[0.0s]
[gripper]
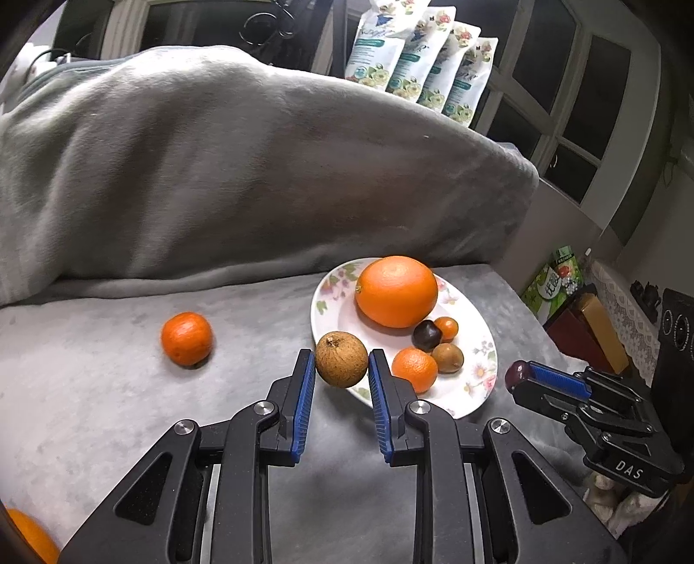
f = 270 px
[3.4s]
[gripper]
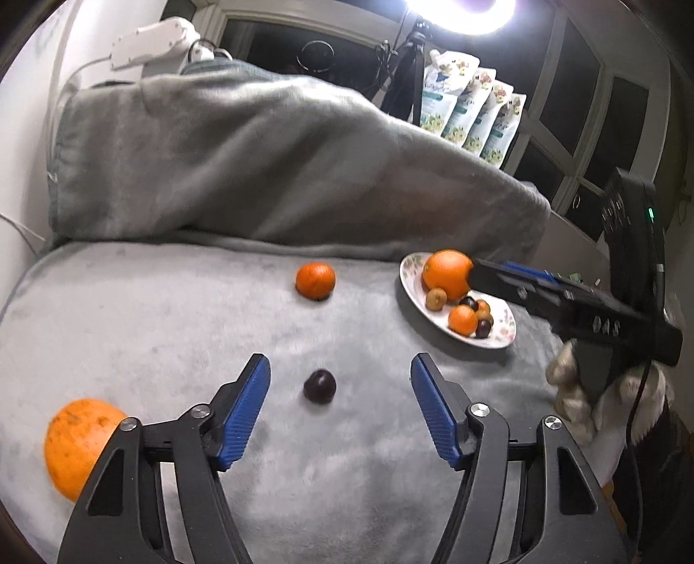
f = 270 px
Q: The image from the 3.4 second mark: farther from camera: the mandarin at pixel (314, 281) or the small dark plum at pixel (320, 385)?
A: the mandarin
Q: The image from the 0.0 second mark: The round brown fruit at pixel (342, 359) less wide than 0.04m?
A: yes
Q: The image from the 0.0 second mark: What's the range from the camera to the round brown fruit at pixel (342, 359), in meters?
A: about 0.114m
